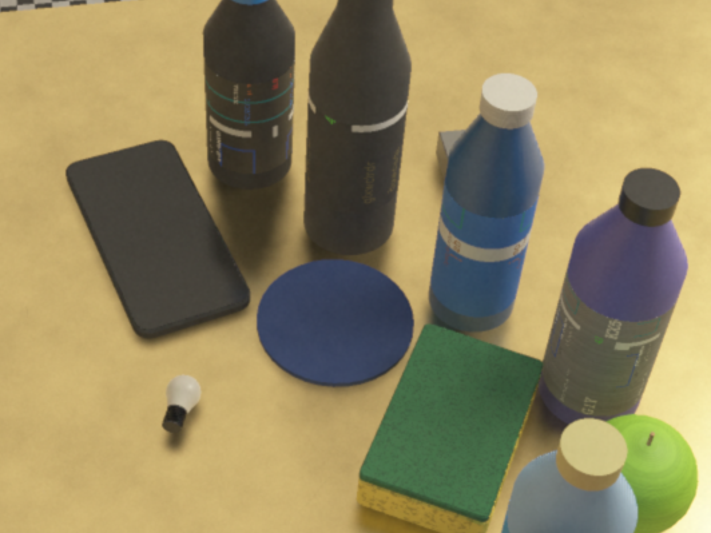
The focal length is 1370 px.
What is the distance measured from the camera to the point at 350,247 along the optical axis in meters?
0.883

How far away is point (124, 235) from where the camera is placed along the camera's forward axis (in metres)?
0.878

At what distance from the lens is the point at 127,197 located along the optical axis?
2.954ft

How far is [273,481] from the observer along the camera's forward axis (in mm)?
776

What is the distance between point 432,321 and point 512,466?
0.373 feet

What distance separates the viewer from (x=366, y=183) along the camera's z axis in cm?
84.0

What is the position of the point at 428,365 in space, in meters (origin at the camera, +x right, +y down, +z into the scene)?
(0.042, 0.057, 0.795)

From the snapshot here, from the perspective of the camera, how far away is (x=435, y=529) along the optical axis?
0.757 m

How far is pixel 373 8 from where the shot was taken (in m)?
0.755

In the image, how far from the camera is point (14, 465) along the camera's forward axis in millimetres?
774

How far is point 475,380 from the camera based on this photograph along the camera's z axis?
0.790m

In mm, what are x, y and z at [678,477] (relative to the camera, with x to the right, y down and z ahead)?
(172, 112, 726)

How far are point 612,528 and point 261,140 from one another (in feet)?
1.239

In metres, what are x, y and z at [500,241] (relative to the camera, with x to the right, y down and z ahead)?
(0.084, -0.015, 0.789)

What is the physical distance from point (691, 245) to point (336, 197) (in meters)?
0.246

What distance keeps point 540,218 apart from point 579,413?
0.169m
